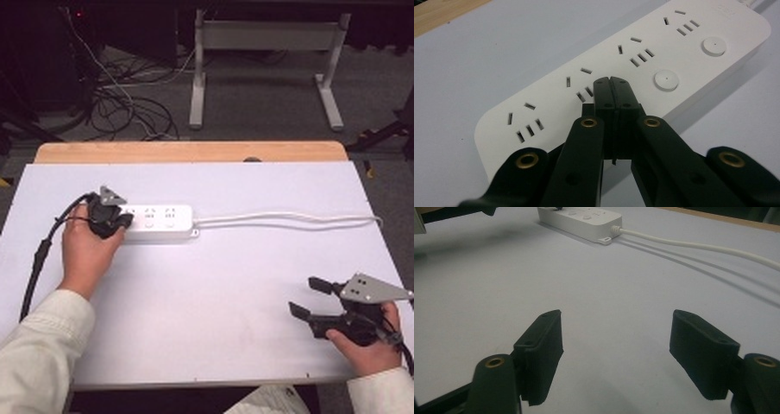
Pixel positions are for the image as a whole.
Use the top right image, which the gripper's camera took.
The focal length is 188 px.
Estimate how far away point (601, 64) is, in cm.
12.4
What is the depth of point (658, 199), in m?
0.061
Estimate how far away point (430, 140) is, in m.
0.146
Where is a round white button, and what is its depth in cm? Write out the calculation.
Position in the image: (665, 80)
Opposite edges: (654, 80), (678, 80)
Size in pixels = 678 - 654 = 24 px
True size ≈ 1.5 cm
Distance from the camera = focal length · true size / size in pixels = 188 · 1.5 / 24 = 11.8 cm
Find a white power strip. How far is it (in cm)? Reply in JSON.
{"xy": [637, 64], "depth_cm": 12.2}
